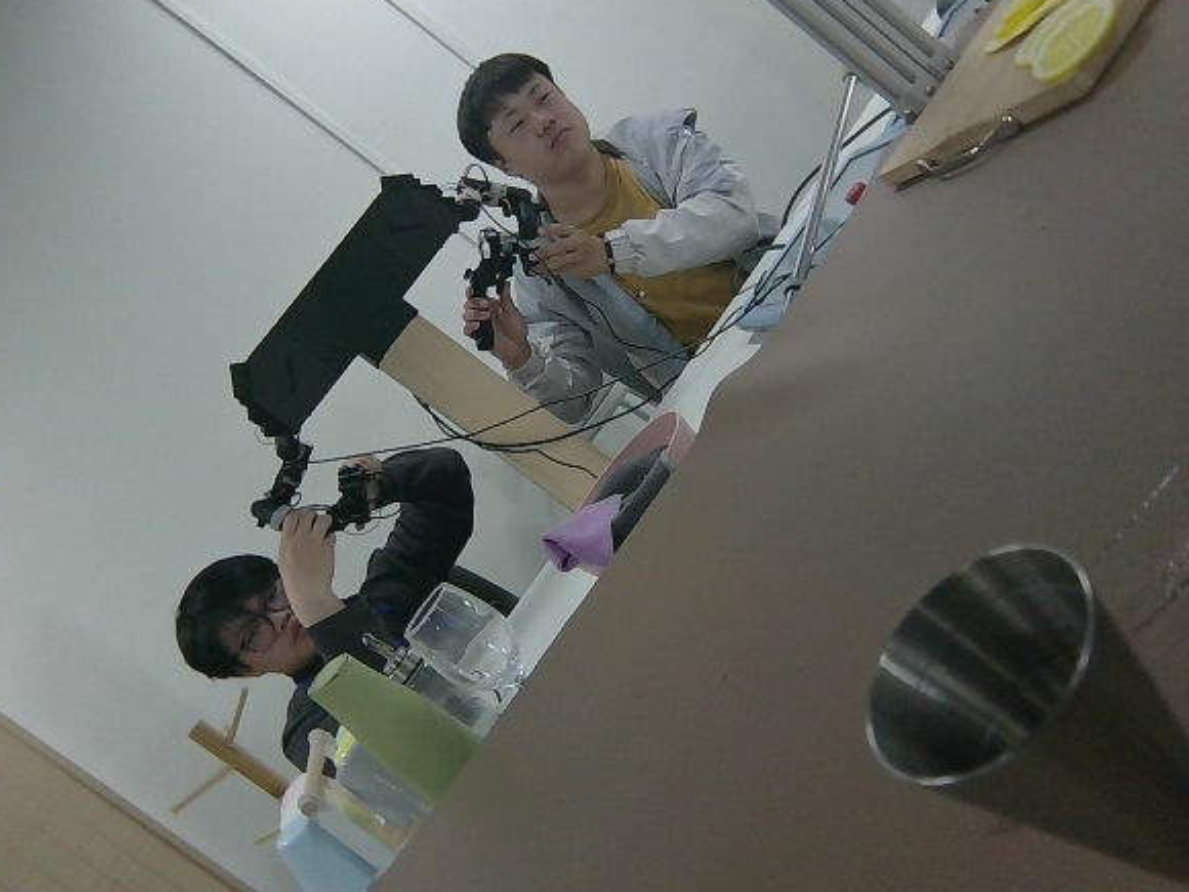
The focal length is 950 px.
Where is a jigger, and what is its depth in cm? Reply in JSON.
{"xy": [1017, 706], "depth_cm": 17.4}
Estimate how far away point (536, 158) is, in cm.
169.4
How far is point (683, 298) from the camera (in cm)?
172.6
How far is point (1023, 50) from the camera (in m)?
0.67
